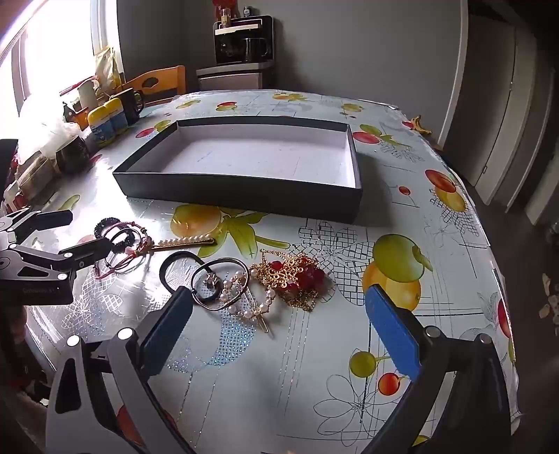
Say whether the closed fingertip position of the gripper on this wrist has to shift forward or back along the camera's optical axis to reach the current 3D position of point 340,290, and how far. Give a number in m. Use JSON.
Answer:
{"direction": "forward", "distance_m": 0.026}

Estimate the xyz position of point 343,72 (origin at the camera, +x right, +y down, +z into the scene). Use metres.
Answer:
(0.431, -1.020, 1.080)

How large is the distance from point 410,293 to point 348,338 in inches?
2.66

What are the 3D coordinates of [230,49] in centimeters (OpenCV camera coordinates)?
(-30.8, -119.9, 103.4)

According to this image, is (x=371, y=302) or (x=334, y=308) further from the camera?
(x=334, y=308)

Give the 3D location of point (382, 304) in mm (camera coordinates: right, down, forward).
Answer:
(50, 36, 89)

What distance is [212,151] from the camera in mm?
301

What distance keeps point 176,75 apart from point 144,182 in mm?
752

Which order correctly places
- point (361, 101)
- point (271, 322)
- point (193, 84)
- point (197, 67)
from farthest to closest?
point (197, 67) → point (193, 84) → point (361, 101) → point (271, 322)

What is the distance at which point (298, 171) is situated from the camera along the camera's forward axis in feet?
0.843

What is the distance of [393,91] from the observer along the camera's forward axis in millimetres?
1066

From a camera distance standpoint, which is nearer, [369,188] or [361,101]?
[369,188]

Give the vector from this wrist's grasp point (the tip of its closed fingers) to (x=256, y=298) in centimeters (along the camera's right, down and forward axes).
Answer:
(-1.6, 1.4, 2.3)

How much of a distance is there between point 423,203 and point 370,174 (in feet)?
0.261

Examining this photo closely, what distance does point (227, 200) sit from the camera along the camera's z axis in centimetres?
21.1

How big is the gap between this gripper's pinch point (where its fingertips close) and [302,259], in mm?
36

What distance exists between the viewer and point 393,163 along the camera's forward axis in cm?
28.2

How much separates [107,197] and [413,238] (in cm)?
40.2

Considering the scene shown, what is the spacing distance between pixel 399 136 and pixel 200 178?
39.8cm

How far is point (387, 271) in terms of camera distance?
163 millimetres

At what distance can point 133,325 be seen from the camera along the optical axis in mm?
131

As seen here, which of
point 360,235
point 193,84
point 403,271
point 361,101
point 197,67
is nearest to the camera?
point 403,271

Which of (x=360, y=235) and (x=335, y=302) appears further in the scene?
(x=360, y=235)

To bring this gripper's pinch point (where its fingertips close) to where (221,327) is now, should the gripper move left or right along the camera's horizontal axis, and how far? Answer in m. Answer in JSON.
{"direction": "left", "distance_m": 0.040}

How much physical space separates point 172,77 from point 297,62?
33.97 inches

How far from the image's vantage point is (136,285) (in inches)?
6.15

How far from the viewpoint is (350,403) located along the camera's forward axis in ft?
0.318
